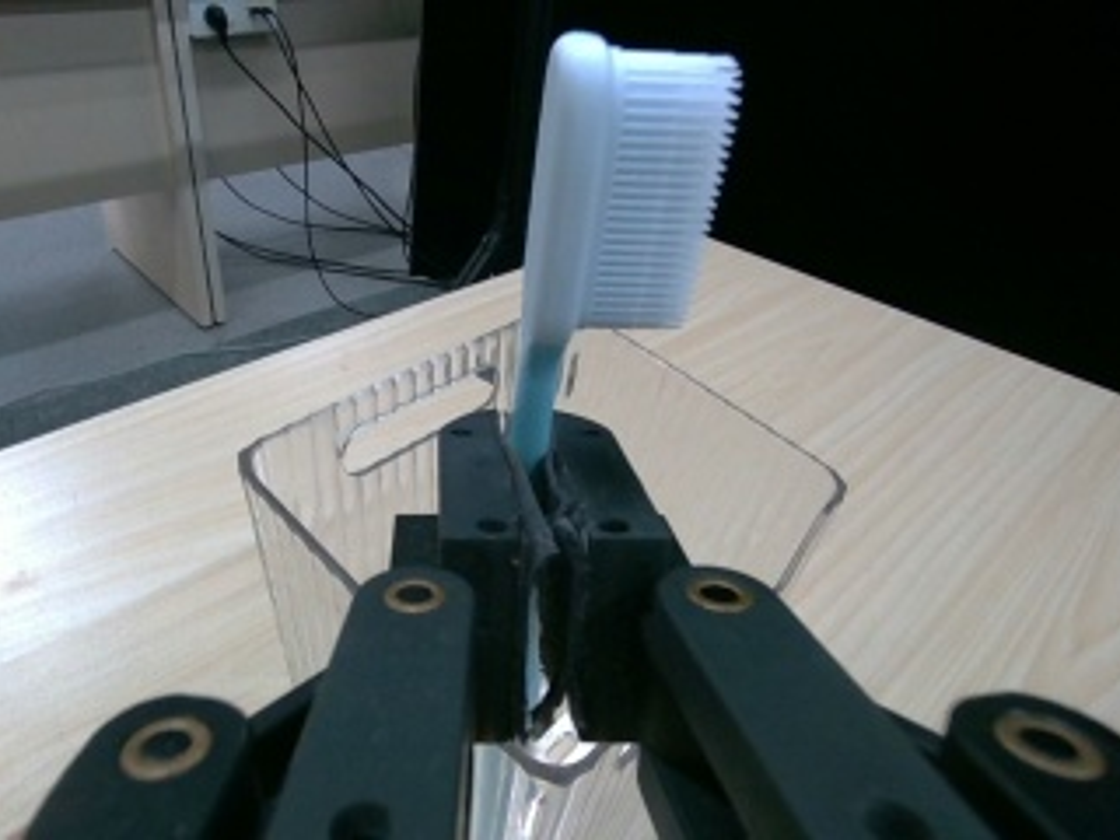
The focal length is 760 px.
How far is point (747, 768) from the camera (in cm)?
5.4
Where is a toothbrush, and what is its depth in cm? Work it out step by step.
Location: (610, 194)
Edge pixels: (527, 244), (693, 271)
Apparent span = sqrt((693 - 527)^2 + (271 - 244)^2) = 168 px
Actual span ≈ 1.9 cm
Distance from the camera = focal length * actual span / apparent span = 760 * 1.9 / 168 = 8.6 cm
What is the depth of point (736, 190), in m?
1.058
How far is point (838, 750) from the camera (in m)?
0.053
